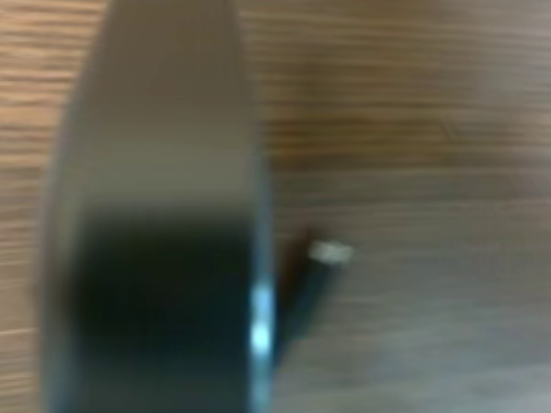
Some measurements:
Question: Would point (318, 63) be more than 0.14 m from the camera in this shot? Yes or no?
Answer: yes

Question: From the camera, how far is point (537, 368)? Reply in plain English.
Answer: In this image, the depth of point (537, 368) is roughly 26.6 cm.

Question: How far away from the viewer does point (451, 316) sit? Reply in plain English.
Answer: From where the picture was taken, point (451, 316) is about 24.0 cm away.

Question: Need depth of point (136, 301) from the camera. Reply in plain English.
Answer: Along the camera's viewing axis, point (136, 301) is 5.1 cm out.

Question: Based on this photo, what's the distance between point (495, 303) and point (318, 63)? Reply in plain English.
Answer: The Euclidean distance from point (495, 303) to point (318, 63) measures 11.1 cm.

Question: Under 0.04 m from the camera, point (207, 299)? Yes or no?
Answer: no

